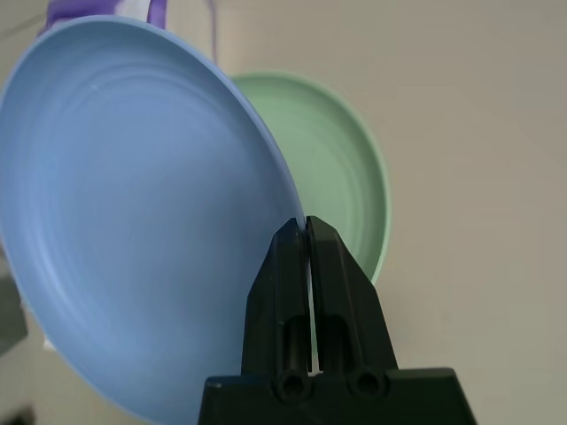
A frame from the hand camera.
Operator: From this vantage point, how far off is the spot at column 271, row 105?
a) 23.2 cm b) 98.1 cm c) 47.7 cm
Robot: a)
Operator: From this vantage point, how far off is the green plate at column 341, row 169?
a) 21.0 cm b) 10.2 cm
Robot: a)
Operator: From this vantage point, how far off is the spot at column 289, row 380?
a) 1.9 cm b) 6.4 cm c) 3.5 cm
Robot: b)
Operator: From this vantage point, how far off is the spot at column 169, row 20?
a) 46.5 cm b) 24.4 cm c) 6.7 cm d) 12.8 cm
Robot: b)
Operator: From this vantage point, how far off is the spot at column 532, row 292?
a) 18.2 cm b) 36.3 cm
Robot: a)
Operator: From this vantage point, how far off is the spot at column 219, row 330?
a) 16.9 cm b) 34.8 cm
Robot: a)
